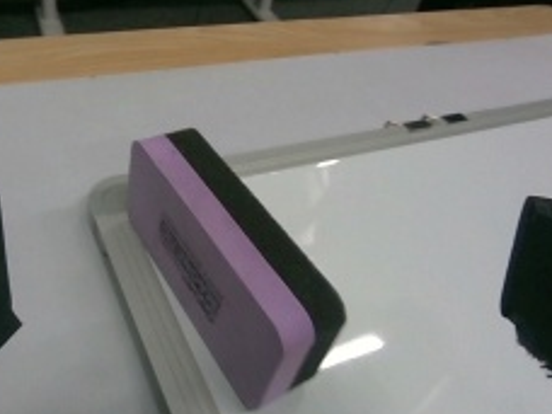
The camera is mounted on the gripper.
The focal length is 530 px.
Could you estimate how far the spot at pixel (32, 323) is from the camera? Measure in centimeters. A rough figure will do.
21 centimeters
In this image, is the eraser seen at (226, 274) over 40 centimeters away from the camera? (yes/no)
no
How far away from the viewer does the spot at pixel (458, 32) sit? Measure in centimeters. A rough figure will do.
55 centimeters
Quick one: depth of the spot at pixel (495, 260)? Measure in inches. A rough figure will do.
11 inches
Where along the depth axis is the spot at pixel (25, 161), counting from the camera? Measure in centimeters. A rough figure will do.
27 centimeters
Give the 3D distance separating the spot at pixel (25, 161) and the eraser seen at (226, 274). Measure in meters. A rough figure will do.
0.16 meters
